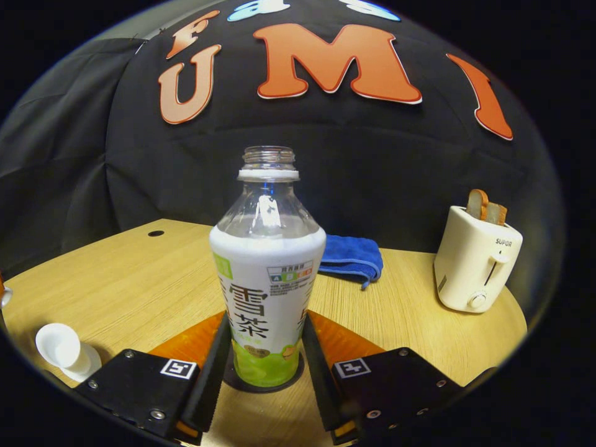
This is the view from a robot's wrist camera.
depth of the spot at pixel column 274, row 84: 32 cm
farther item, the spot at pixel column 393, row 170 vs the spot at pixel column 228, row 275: the spot at pixel column 393, row 170
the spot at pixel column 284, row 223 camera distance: 8 cm
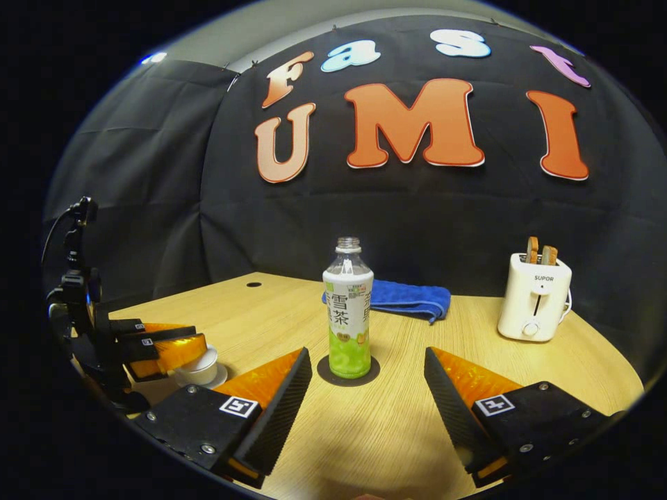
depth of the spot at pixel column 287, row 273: 76 cm
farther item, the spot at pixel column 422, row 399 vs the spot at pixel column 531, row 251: the spot at pixel column 531, row 251
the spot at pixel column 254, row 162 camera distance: 73 cm
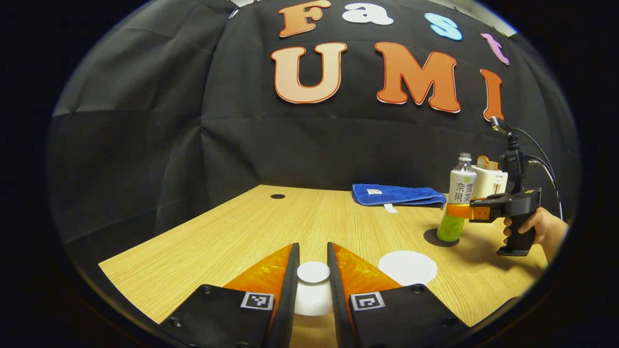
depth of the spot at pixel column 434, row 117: 53 cm
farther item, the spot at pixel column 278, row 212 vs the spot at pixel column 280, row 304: the spot at pixel column 278, row 212
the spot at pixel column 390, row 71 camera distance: 53 cm
